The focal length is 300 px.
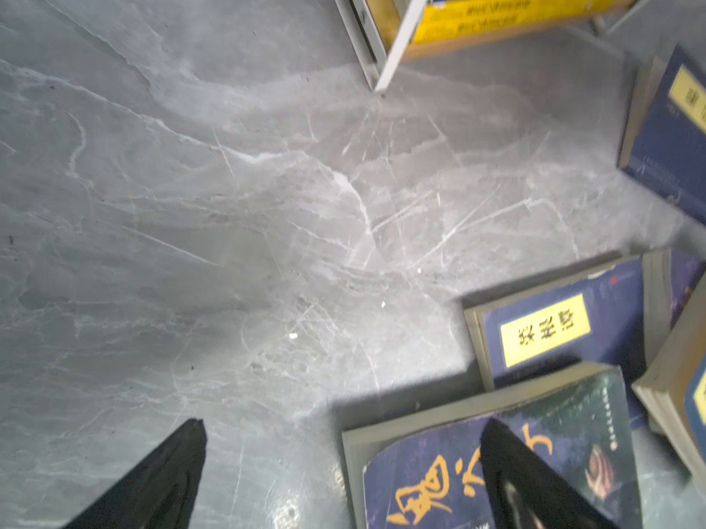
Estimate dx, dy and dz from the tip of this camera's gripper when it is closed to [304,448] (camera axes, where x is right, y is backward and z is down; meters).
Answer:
(-0.030, -0.102, 0.063)

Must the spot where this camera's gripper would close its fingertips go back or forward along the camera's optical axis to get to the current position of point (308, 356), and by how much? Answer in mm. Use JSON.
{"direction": "forward", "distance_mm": 112}

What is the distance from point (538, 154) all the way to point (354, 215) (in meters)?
0.193

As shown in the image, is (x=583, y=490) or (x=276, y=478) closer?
(x=276, y=478)

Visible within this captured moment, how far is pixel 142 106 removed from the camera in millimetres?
202

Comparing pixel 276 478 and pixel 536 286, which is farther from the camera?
pixel 536 286

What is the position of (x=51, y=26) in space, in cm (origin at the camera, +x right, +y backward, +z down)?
(-20.3, -19.5, -15.1)

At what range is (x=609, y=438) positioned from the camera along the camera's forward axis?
8.65 inches

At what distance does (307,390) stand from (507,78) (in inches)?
12.53

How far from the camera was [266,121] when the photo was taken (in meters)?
0.223

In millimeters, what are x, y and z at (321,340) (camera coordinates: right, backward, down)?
(-23, -209, 51)

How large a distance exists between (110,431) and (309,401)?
0.386 ft

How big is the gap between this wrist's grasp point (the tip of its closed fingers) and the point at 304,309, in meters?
0.122

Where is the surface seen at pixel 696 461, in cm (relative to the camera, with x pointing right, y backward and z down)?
(26.7, -23.7, 14.3)

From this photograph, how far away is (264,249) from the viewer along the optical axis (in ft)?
0.684

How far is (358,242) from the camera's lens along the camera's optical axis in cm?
22.7

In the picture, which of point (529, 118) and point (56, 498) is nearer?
point (56, 498)

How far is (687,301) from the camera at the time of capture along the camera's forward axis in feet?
0.876

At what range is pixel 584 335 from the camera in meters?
0.253

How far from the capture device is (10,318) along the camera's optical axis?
0.545 ft

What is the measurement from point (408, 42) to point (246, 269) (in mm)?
191

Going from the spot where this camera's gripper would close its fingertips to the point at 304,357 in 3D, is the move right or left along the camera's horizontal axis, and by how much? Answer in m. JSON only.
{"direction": "left", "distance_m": 0.031}

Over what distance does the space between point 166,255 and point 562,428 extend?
296 mm

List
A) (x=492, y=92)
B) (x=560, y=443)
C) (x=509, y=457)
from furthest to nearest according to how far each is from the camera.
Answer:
(x=492, y=92)
(x=560, y=443)
(x=509, y=457)

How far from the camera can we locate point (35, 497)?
15.7 centimetres

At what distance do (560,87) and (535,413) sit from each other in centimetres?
29.2

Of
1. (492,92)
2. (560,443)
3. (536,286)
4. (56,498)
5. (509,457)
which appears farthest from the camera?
(492,92)
